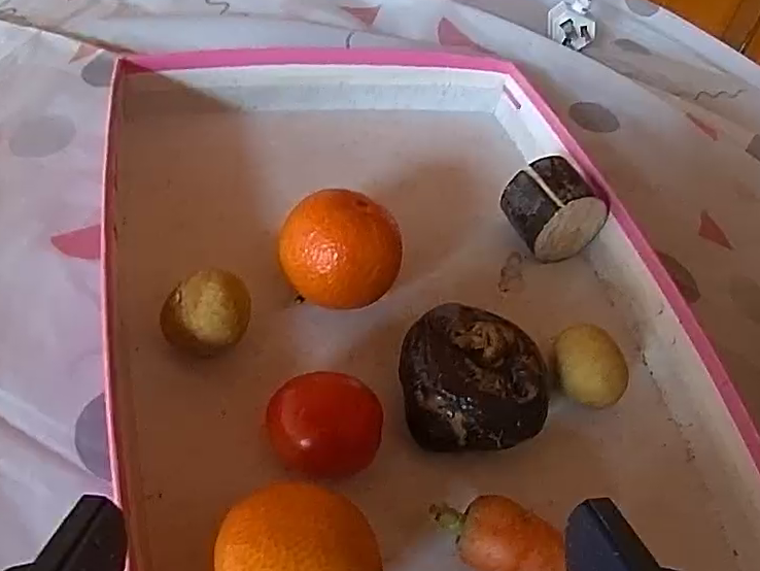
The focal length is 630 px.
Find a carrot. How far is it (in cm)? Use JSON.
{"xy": [510, 545], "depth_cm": 14.8}
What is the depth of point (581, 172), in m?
0.24
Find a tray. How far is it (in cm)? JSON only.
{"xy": [702, 358], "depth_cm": 19.1}
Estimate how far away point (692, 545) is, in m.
0.17
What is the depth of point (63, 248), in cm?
20.5
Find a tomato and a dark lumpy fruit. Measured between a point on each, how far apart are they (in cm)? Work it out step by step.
Tomato: at (324, 425), depth ≈ 15.7 cm
Dark lumpy fruit: at (474, 378), depth ≈ 16.9 cm
Offset in the image plane ≈ 4.1 cm
Depth offset = 16.9 - 15.7 = 1.2 cm
Straight-line distance = √(offset in the image plane² + depth offset²) = √(4.1² + 1.2²) = 4.3 cm
